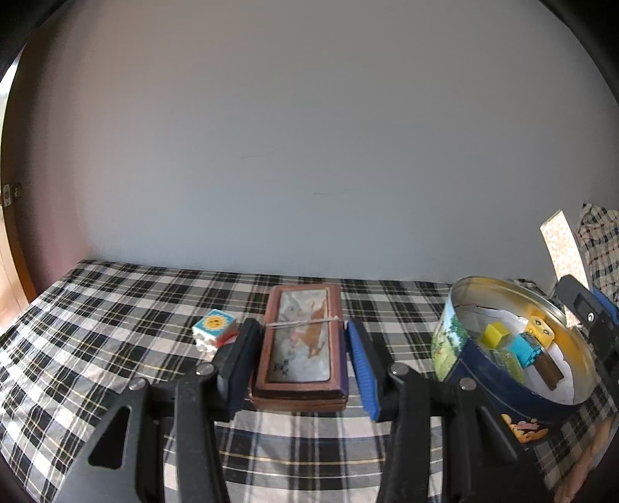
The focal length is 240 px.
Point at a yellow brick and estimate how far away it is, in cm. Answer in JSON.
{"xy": [495, 331], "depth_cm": 22.2}
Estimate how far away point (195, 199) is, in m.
0.340
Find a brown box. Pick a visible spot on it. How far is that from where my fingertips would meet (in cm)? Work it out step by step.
Where the fingertips would meet: pixel (301, 326), depth: about 13.1 cm
Brown box: pixel (301, 374), depth: about 9.2 cm
Forward = object depth - fingertip depth = 9.2 - 13.1 = -3.9 cm
Right of the fingertips: about 0.0 cm
Down from the fingertips: about 1.1 cm
Total distance = sqrt(forward^2 + right^2 + down^2) = sqrt((-3.9)^2 + 0.0^2 + 1.1^2) = 4.1 cm
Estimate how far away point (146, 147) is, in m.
0.299
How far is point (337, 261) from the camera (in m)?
0.386
